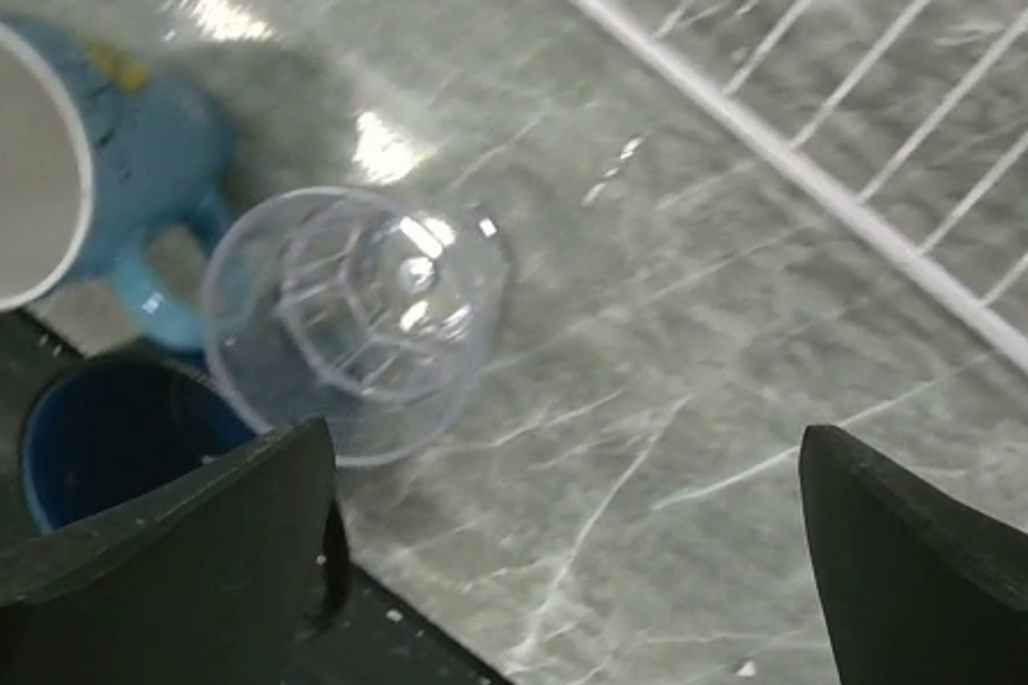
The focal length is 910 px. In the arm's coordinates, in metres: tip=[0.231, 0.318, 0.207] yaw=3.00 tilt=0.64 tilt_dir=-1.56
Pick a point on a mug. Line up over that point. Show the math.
Mug: at (14, 164)
Where the gripper would land: (643, 257)
Offset right in the picture ≈ -0.197 m
Offset up in the picture ≈ 0.038 m
Picture right, in the arm's axes = (cos(yaw), sin(yaw)) = (cos(3.00), sin(3.00)) = (-0.990, 0.141)
Picture up, in the arm's axes = (-sin(yaw), cos(yaw)) = (-0.141, -0.990)
Move = offset right × picture right + offset up × picture up = -0.197 × (-0.990, 0.141) + 0.038 × (-0.141, -0.990) = (0.190, -0.065) m
Target = tip + move = (0.231, 0.318) + (0.190, -0.065) = (0.421, 0.253) m
Distance to move = √(0.190² + (-0.065)²) = 0.201 m
Lined up already (within 0.02 m)? 0.201 ≥ 0.02, so no
